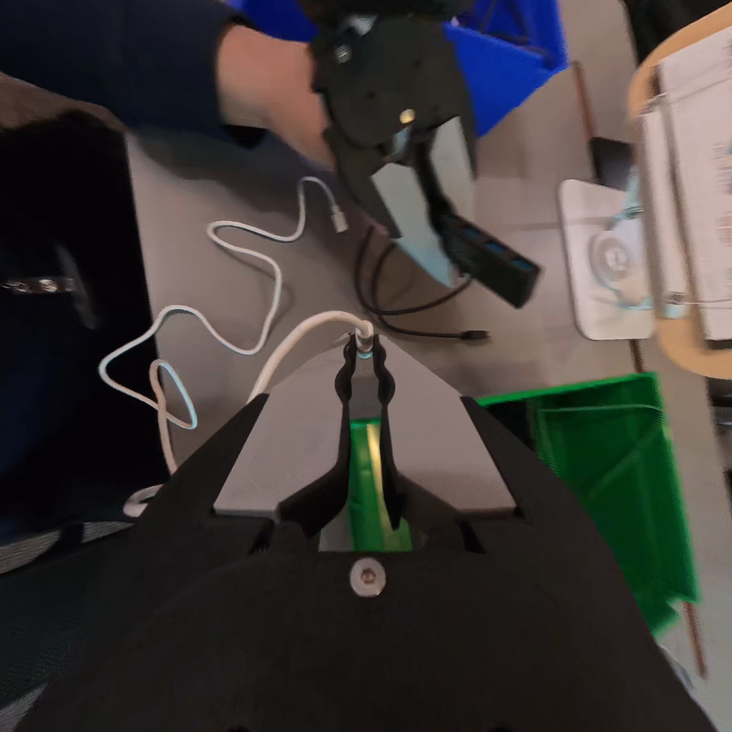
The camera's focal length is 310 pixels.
how much deeper in the frame is the point at column 90, row 137 than the point at column 237, row 211
Give it in centimetres. Reply in plain English. I'd say 10.3 cm.
Range to the table seen at column 222, row 190? Give it in centimetres. Reply in plain English. I'd say 26.3 cm.
does the camera sit more than 60 cm from the point at column 108, row 311 no
dist the table seen at column 222, row 190 to the point at column 261, row 683? Give it in centimetres. Reply in plain English. About 31.4 cm, straight-line.
Going by depth from the camera, is the point at column 243, row 118 the nearer one relative to the point at column 367, row 82? no
Please determine how far apart the point at column 393, row 559 and the point at column 243, row 118 are. Give it in centimetres. Reply in plain English. It comes to 27.6 cm.
Estimate how far from the lens the point at column 393, row 559 is. Give it in centimetres. Reply in plain English. The camera is 5.2 cm from the point at column 393, row 559.
